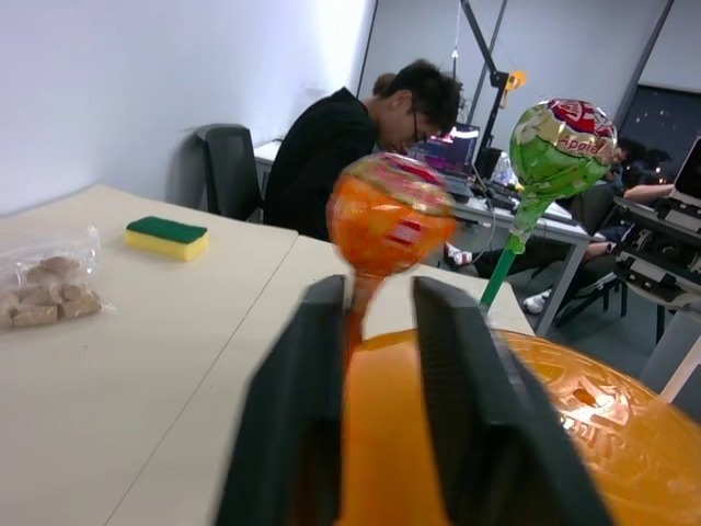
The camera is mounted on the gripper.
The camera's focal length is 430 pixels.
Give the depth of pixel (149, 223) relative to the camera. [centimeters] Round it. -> 66
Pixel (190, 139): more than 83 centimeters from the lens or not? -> Yes.
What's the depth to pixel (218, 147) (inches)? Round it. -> 45
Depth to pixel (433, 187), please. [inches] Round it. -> 5
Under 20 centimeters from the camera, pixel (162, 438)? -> No.
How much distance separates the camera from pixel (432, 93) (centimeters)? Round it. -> 114
